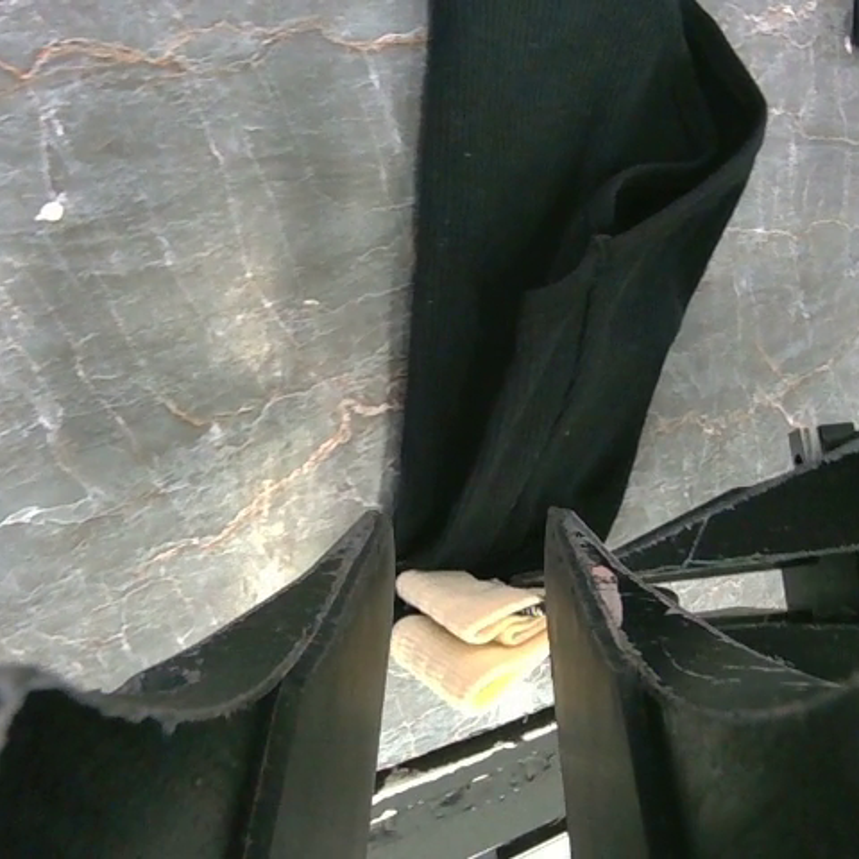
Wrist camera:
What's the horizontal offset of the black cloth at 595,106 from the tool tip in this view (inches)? Looks like 1.4 in to the right.
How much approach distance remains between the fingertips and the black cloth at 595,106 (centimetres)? Approximately 12.3 cm.
